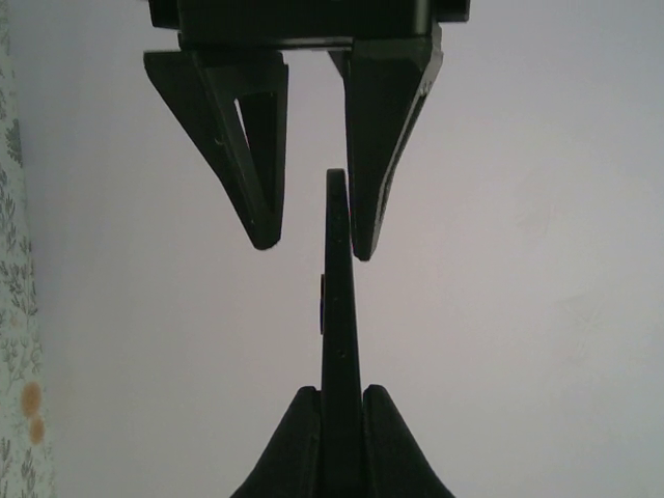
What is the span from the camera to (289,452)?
6.4 cm

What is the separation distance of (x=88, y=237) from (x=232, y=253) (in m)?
0.18

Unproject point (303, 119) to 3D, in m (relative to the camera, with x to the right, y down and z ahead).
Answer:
(-0.037, -0.167, 0.580)

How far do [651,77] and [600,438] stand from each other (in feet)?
1.67

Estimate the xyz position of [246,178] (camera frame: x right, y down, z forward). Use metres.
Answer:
(-0.030, -0.024, 0.156)

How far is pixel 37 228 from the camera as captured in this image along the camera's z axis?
55.6 centimetres

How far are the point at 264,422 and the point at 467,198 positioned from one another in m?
0.40

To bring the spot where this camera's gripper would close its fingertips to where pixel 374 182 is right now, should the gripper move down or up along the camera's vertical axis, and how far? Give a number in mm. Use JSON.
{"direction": "up", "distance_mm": 56}

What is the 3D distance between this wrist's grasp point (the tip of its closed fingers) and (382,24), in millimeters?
94

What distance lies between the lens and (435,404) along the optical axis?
59.6cm

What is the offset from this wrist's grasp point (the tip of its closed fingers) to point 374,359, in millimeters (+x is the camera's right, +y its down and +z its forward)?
(53, 112, 495)

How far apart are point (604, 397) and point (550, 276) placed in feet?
0.62

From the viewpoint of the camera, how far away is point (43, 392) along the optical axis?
547 millimetres

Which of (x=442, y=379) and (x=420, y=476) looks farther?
(x=442, y=379)

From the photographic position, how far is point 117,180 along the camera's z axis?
1.859 ft

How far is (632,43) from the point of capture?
609mm

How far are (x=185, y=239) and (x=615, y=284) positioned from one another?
58.9 cm

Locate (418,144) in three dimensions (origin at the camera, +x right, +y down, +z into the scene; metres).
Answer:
(0.115, -0.138, 0.592)

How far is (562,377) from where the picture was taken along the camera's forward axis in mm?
609

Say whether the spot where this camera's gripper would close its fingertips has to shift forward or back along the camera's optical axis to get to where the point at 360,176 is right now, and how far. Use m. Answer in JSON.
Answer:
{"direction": "forward", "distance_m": 0.045}

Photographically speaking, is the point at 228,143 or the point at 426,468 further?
the point at 228,143

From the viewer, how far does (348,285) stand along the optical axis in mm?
111

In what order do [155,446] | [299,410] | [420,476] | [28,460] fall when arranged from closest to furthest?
1. [420,476]
2. [299,410]
3. [28,460]
4. [155,446]

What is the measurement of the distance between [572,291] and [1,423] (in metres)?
0.71

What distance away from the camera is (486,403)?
0.60 m

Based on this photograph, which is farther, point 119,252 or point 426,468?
point 119,252

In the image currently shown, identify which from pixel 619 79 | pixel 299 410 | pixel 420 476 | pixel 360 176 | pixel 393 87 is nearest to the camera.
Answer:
pixel 420 476
